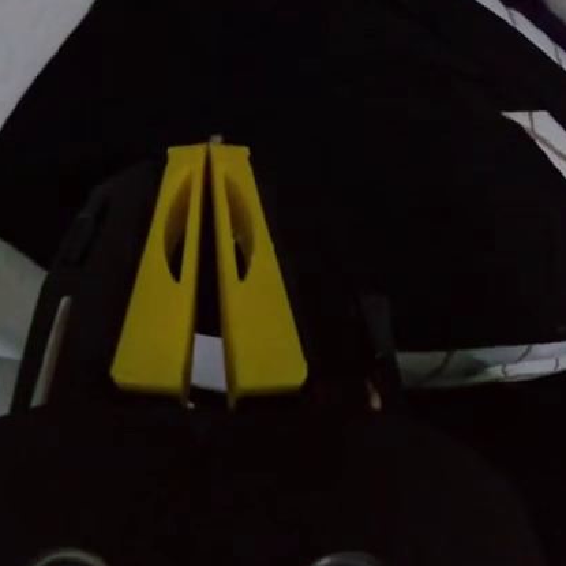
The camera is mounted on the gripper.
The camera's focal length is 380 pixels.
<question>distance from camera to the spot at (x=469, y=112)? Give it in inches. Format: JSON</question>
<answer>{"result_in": 16.6}</answer>
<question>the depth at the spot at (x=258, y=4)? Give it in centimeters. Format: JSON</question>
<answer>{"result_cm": 30.0}</answer>
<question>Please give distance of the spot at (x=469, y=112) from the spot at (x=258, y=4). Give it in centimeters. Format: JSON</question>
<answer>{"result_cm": 29.1}</answer>
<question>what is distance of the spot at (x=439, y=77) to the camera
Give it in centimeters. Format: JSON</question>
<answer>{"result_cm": 40.3}</answer>
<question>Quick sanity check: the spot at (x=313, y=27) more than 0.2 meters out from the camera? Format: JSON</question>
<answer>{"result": true}</answer>
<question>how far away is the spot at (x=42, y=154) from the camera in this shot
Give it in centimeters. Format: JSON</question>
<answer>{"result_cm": 23.9}</answer>
